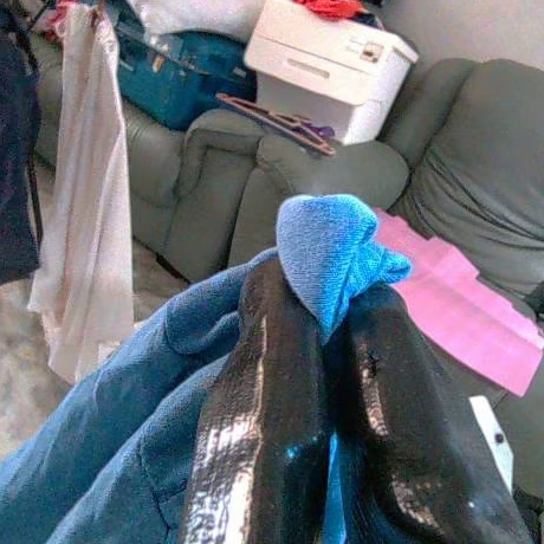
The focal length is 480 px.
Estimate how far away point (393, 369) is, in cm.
6.4
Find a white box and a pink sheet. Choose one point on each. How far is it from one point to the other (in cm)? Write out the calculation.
White box: pixel (330, 64), depth ≈ 115.1 cm
Pink sheet: pixel (461, 308), depth ≈ 103.8 cm
Difference across the image ≈ 64.1 cm
Depth difference = 115.1 − 103.8 = 11.3 cm
Total distance = √(difference across the image² + depth difference²) = √(64.1² + 11.3²) = 65.1 cm
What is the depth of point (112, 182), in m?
0.723
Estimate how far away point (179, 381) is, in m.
0.122
